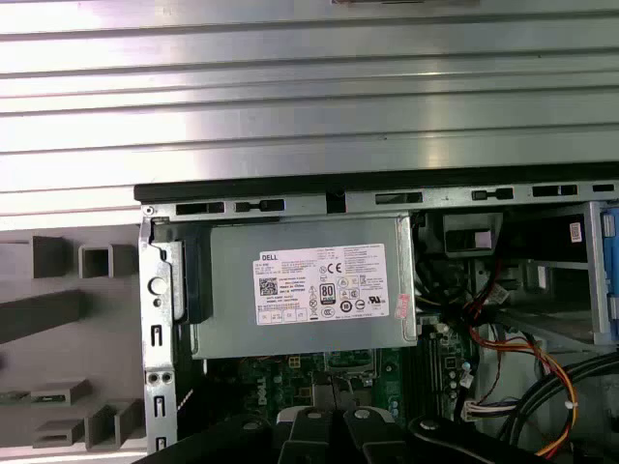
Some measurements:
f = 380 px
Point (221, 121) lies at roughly 27.8 centimetres from the camera.
